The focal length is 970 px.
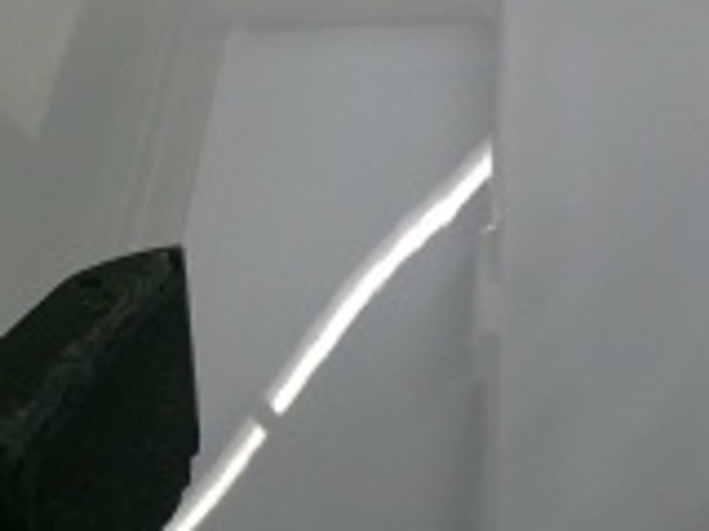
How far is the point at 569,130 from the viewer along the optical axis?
213 millimetres

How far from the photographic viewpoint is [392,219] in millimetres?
210

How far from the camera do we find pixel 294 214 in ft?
0.704

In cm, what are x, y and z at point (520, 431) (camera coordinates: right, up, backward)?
(3.2, -3.1, -18.0)

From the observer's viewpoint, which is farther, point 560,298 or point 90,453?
point 560,298

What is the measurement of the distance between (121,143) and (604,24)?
0.386 ft

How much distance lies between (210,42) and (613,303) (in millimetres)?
122

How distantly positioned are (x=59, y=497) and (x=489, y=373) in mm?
123

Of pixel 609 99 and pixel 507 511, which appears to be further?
pixel 609 99

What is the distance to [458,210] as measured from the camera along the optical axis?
0.207 m

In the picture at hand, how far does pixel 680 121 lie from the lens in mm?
209

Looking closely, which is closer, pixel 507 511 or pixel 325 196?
pixel 507 511

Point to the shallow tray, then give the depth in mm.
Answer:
(352, 258), 206 mm

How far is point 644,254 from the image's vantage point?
0.194 m

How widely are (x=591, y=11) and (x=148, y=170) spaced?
112 millimetres

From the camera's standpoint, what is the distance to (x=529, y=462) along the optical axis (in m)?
0.177

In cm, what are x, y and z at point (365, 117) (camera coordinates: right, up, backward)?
(0.3, 3.5, -22.5)

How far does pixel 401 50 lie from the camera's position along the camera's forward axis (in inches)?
9.19
